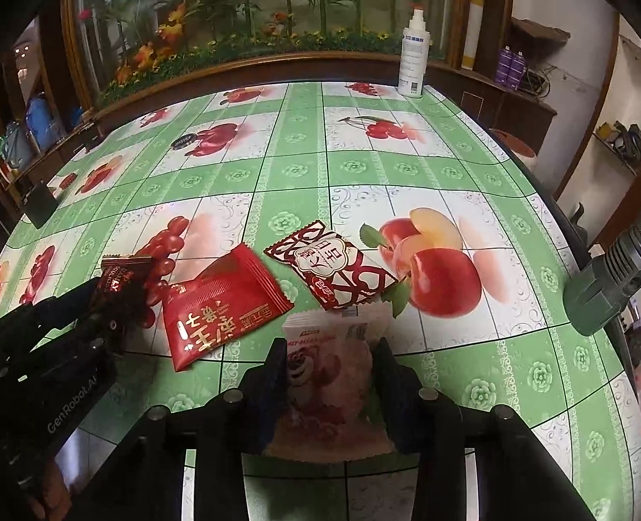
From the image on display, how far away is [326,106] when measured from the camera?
32.6 cm

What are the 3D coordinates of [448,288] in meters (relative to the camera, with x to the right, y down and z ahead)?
(0.077, 0.016, 0.144)

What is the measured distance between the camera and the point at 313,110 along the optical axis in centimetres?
31.8

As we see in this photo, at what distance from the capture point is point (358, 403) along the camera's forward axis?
0.272 feet

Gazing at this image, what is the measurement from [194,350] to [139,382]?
1.86 inches

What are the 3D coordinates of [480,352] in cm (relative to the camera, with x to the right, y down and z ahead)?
(8.7, 4.9, 11.8)

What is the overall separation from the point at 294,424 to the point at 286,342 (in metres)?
0.036

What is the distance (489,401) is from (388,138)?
0.262m

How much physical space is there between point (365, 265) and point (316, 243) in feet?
0.101

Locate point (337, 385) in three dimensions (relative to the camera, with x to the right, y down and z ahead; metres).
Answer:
(0.006, 0.044, 0.086)

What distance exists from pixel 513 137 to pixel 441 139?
1000 mm

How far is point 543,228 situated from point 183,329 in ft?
0.953

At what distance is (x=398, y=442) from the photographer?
2.36 inches

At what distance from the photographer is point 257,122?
0.987ft

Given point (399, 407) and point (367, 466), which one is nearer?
point (399, 407)

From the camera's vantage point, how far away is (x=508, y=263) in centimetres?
15.5

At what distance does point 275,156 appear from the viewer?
0.789 feet

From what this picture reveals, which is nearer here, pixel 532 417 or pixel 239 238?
pixel 532 417

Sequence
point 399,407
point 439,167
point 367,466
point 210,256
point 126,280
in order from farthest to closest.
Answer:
point 439,167 > point 210,256 > point 126,280 > point 367,466 > point 399,407

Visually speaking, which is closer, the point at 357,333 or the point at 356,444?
the point at 356,444

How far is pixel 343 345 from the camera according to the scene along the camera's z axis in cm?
9.8

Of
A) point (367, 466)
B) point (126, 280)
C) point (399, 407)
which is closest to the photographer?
point (399, 407)

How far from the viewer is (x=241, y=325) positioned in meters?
0.125
